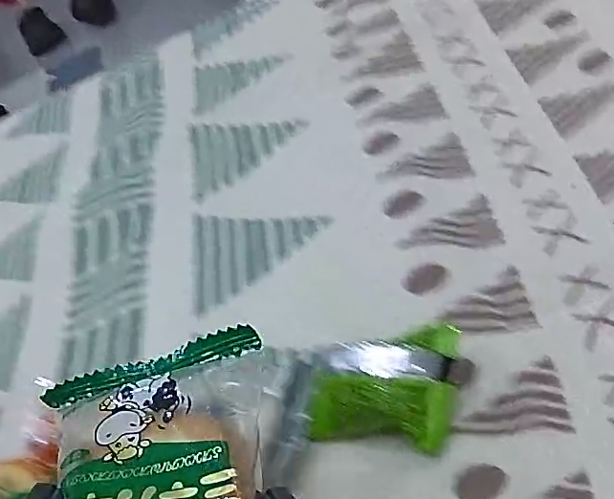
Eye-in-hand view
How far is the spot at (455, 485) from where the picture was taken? 9.0 in.
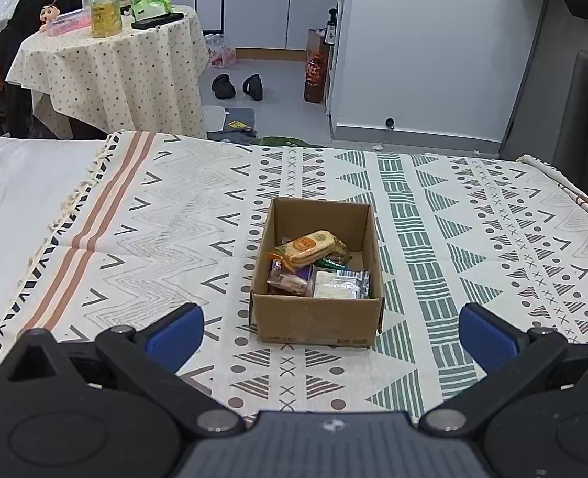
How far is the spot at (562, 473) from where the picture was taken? 1.6 in.
